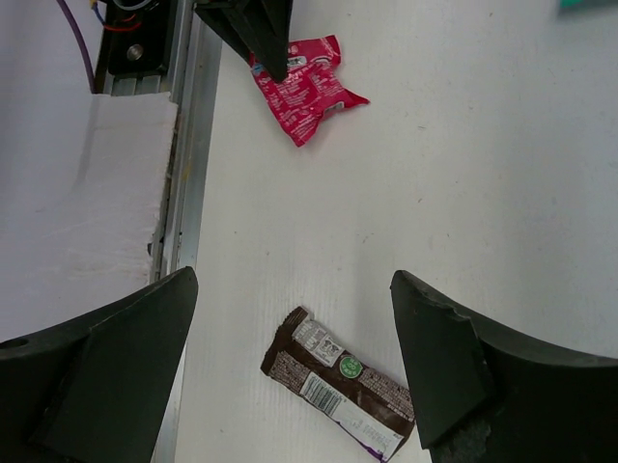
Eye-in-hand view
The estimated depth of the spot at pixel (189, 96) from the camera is 40.2 centimetres.
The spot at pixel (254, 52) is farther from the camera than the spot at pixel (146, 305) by 20.1 centimetres.
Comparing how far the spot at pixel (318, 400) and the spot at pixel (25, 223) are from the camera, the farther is the spot at pixel (25, 223).
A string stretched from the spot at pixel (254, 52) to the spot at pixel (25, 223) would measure 31.1 centimetres.
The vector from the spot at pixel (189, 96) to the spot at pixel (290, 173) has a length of 15.2 centimetres.
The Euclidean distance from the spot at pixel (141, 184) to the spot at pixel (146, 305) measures 30.8 centimetres.
